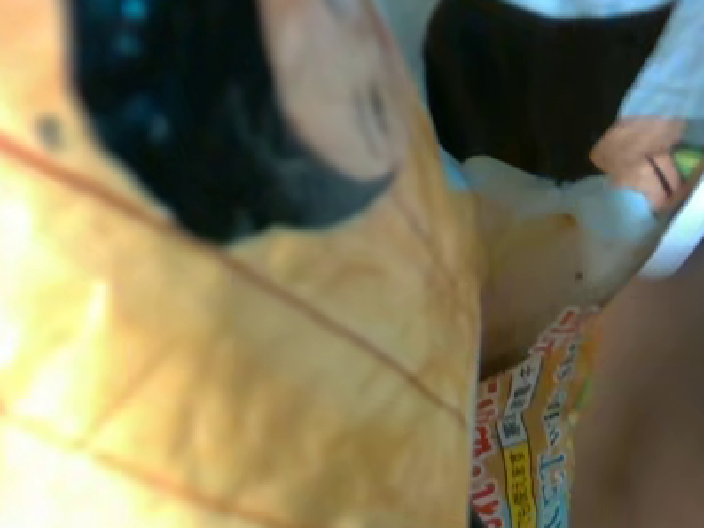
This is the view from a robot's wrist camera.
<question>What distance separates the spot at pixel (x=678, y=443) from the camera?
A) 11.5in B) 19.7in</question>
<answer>A</answer>
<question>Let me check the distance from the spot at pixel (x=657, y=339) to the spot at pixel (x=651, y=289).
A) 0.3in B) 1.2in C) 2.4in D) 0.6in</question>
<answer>B</answer>
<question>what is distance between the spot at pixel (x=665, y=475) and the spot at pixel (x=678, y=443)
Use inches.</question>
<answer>0.7in</answer>
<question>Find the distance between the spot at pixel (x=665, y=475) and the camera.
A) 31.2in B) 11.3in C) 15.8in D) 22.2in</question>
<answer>B</answer>
